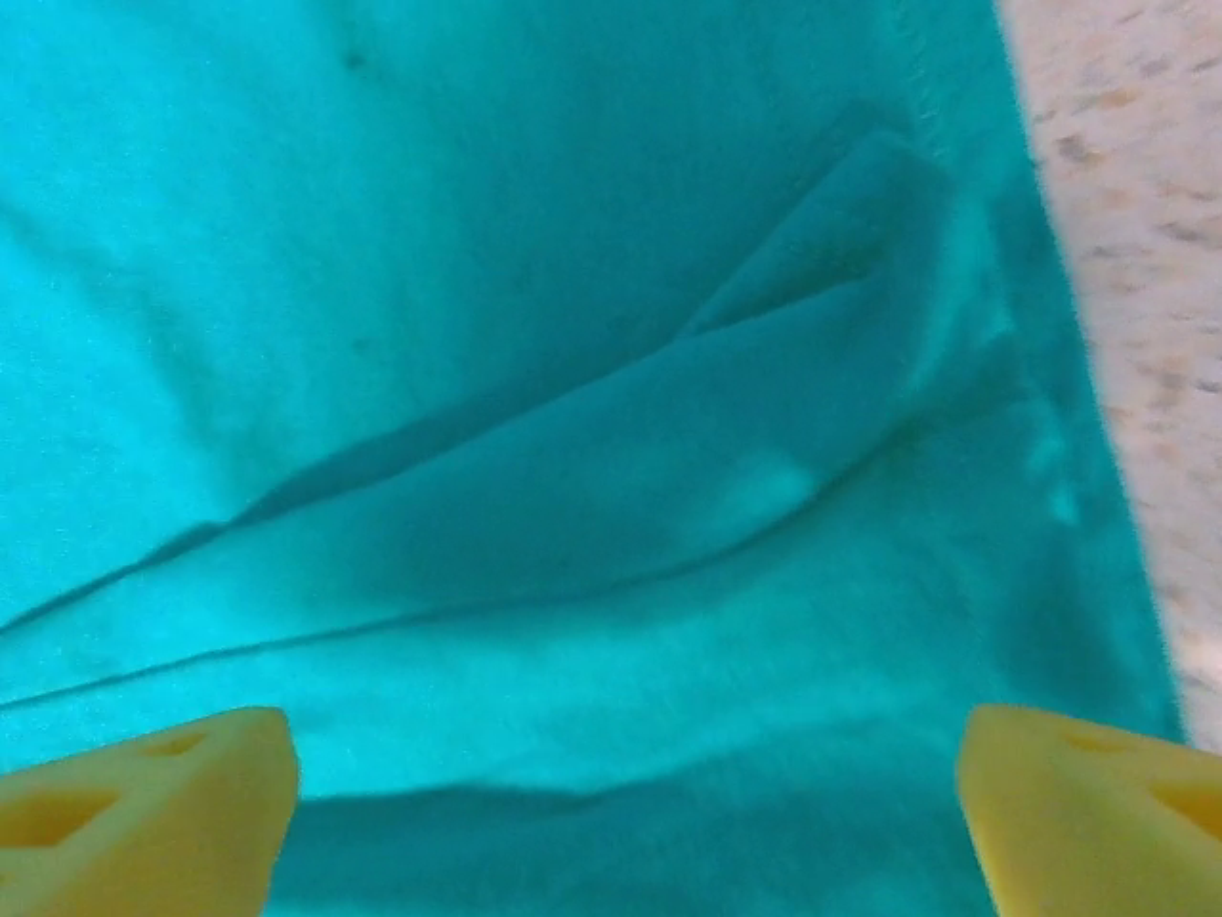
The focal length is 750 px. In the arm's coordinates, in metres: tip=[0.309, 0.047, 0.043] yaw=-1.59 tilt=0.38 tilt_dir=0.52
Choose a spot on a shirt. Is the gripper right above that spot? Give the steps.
Shirt: at (573, 383)
Going straight down, the gripper lands at: (657, 660)
Error right in the image: about -0.013 m
Error up in the image: about 0.044 m
Image right, in the arm's axes = (cos(yaw), sin(yaw)) = (cos(-1.59), sin(-1.59)) = (-0.019, -1.000)
Image up, in the arm's axes = (-sin(yaw), cos(yaw)) = (1.000, -0.019)
Move = error right * image right + error up * image up = -0.013 * (-0.019, -1.000) + 0.044 * (1.000, -0.019) = (0.044, 0.012) m
New position = tip + move = (0.309, 0.047) + (0.044, 0.012) = (0.353, 0.059) m
Length of the move = sqrt(0.044^2 + 0.012^2) = 0.046 m
Lined up (within 0.02 m)? 0.046 >= 0.02, so no
